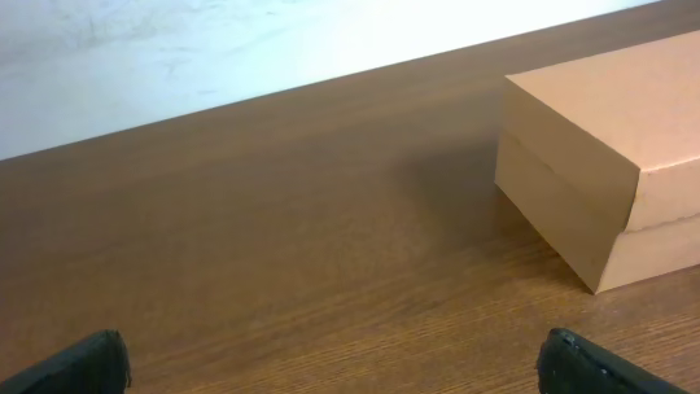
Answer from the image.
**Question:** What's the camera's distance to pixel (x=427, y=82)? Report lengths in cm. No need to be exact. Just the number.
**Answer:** 56

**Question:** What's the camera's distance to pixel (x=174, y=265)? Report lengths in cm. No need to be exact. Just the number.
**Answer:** 35

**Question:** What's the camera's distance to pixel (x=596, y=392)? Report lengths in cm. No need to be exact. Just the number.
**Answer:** 8

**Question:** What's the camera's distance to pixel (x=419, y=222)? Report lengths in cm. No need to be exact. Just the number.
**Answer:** 35

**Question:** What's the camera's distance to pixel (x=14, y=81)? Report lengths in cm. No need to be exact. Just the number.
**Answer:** 51

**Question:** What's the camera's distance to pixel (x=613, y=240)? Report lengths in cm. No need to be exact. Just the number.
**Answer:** 25

